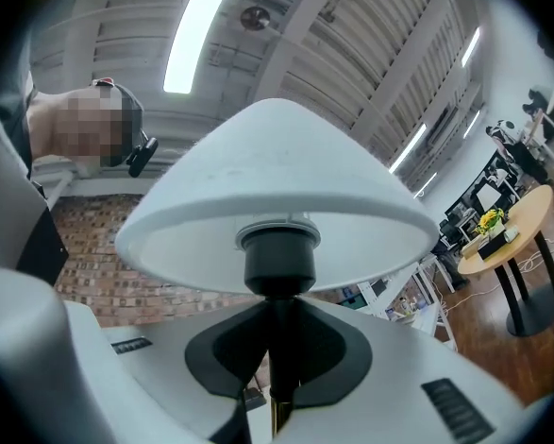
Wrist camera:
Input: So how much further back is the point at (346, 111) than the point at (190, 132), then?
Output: About 0.35 m.
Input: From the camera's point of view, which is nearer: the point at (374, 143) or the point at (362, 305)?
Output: The point at (362, 305) is in front.
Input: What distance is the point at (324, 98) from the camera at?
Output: Looks like 1.72 m.
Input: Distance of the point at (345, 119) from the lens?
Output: It's about 2.08 m away.
